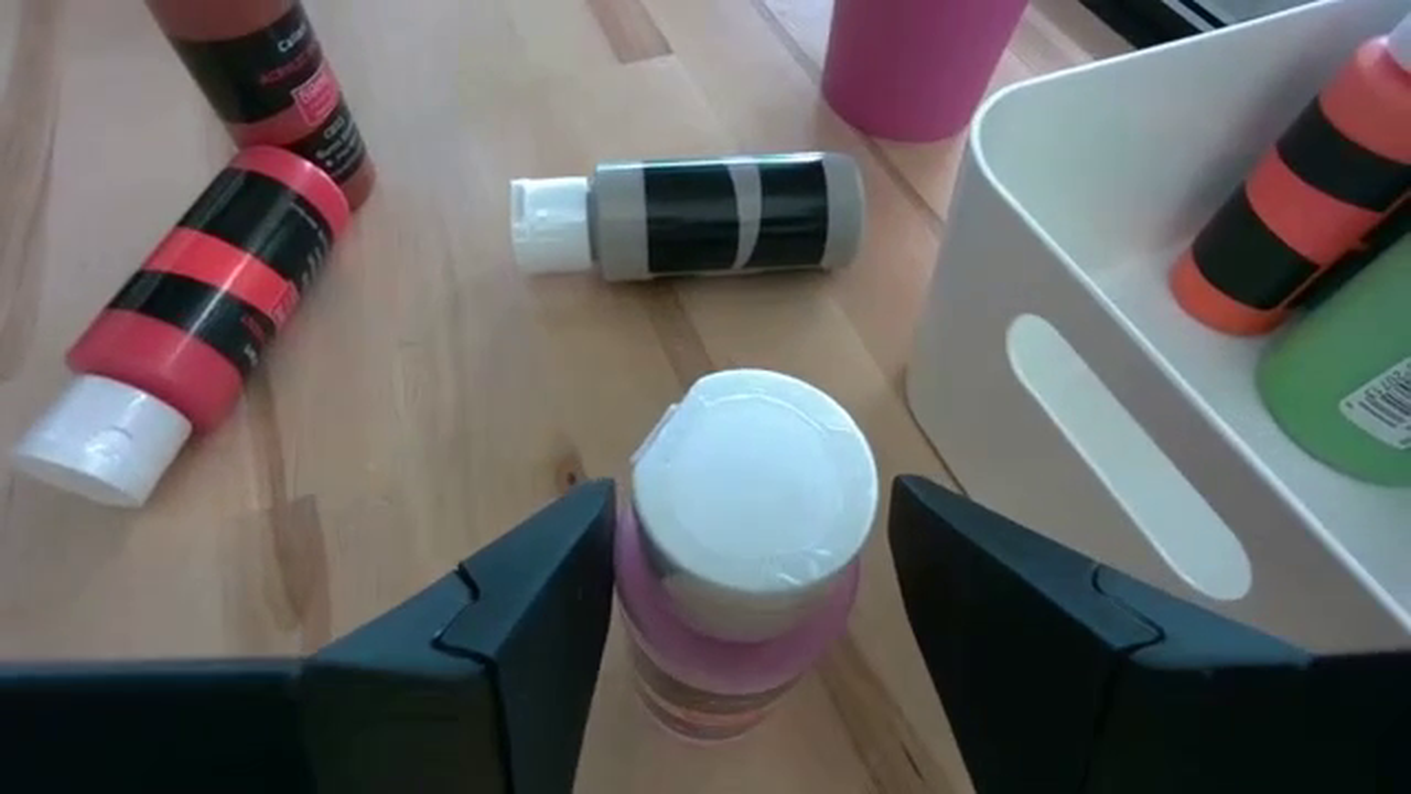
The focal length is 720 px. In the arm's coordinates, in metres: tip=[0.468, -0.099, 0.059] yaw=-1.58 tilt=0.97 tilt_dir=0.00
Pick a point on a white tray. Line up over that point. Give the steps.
White tray: pixel (1059, 398)
Spot straight below the gripper: (770, 512)
Offset right in the picture ≈ 0.060 m
Offset up in the picture ≈ 0.032 m
Picture right, in the arm's axes = (cos(yaw), sin(yaw)) = (cos(-1.58), sin(-1.58)) = (-0.009, -1.000)
Picture up, in the arm's axes = (-sin(yaw), cos(yaw)) = (1.000, -0.009)
Move = offset right · picture right + offset up · picture up = 0.060 · (-0.009, -1.000) + 0.032 · (1.000, -0.009) = (0.031, -0.060) m
Target = tip + move = (0.468, -0.099) + (0.031, -0.060) = (0.499, -0.159) m
Length of the move = √(0.031² + (-0.060)²) = 0.068 m
Lined up to begin with (within 0.02 m)? 0.068 ≥ 0.02, so no
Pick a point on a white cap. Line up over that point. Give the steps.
White cap: pixel (744, 519)
Spot straight below the gripper: (770, 512)
Offset right in the picture ≈ -0.005 m
Offset up in the picture ≈ -0.012 m
Picture right, in the arm's axes = (cos(yaw), sin(yaw)) = (cos(-1.58), sin(-1.58)) = (-0.009, -1.000)
Picture up, in the arm's axes = (-sin(yaw), cos(yaw)) = (1.000, -0.009)
Move = offset right · picture right + offset up · picture up = -0.005 · (-0.009, -1.000) + (-0.012) · (1.000, -0.009) = (-0.012, 0.005) m
Target = tip + move = (0.468, -0.099) + (-0.012, 0.005) = (0.456, -0.094) m
Length of the move = √((-0.012)² + 0.005²) = 0.013 m
Lined up to begin with (within 0.02 m)? 0.013 < 0.02, so yes
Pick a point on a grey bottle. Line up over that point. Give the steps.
Grey bottle: pixel (695, 219)
Spot straight below the gripper: (770, 512)
Offset right in the picture ≈ -0.012 m
Offset up in the picture ≈ 0.103 m
Picture right, in the arm's axes = (cos(yaw), sin(yaw)) = (cos(-1.58), sin(-1.58)) = (-0.009, -1.000)
Picture up, in the arm's axes = (-sin(yaw), cos(yaw)) = (1.000, -0.009)
Move = offset right · picture right + offset up · picture up = -0.012 · (-0.009, -1.000) + 0.103 · (1.000, -0.009) = (0.103, 0.011) m
Target = tip + move = (0.468, -0.099) + (0.103, 0.011) = (0.571, -0.088) m
Length of the move = √(0.103² + 0.011²) = 0.104 m
Lined up to begin with (within 0.02 m)? 0.104 ≥ 0.02, so no
